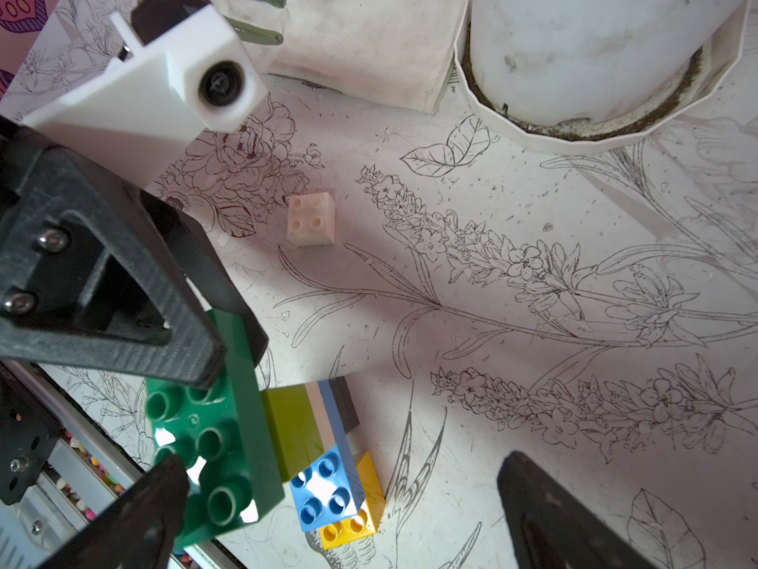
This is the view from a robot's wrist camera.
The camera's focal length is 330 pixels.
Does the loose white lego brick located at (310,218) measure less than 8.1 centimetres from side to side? Yes
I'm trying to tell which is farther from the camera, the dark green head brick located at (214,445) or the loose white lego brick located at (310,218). The loose white lego brick
